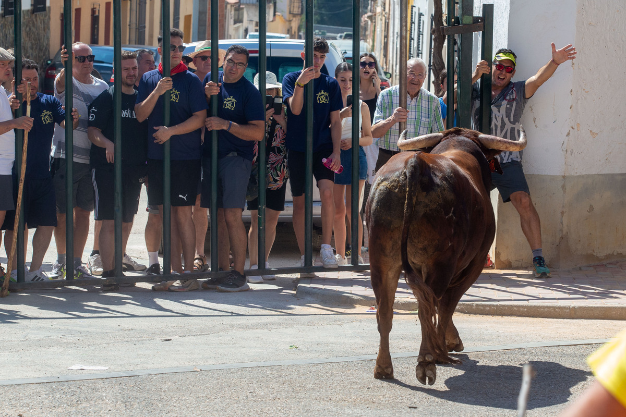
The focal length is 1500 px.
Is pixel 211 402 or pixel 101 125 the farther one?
pixel 101 125

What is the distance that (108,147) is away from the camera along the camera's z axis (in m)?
13.8

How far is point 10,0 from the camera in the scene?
36.3 m

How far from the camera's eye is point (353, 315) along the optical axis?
41.5ft

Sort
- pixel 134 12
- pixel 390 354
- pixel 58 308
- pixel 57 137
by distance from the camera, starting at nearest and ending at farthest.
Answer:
pixel 390 354 → pixel 58 308 → pixel 57 137 → pixel 134 12

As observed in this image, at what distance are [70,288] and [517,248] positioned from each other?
4816mm

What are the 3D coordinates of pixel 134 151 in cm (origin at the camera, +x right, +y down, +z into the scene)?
(-169, -54, 1425)

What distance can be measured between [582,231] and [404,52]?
3379 mm

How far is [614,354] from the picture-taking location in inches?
108

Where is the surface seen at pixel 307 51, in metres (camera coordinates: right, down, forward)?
(-0.05, -1.43, 13.66)

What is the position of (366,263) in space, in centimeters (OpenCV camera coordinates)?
(57, 58, 1573)

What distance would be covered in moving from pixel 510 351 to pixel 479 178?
47.6 inches

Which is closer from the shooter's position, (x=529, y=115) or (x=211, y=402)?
(x=211, y=402)

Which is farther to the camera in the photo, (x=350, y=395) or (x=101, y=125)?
(x=101, y=125)

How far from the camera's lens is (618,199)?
16.1 m

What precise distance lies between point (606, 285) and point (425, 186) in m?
6.13

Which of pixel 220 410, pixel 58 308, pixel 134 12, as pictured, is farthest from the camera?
pixel 134 12

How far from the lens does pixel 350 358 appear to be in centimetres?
976

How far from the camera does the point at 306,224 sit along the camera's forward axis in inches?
549

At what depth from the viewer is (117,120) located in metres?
12.9

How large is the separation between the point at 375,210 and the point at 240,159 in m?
5.20

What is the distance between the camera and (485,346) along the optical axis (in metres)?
10.5

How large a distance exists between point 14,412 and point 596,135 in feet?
31.3
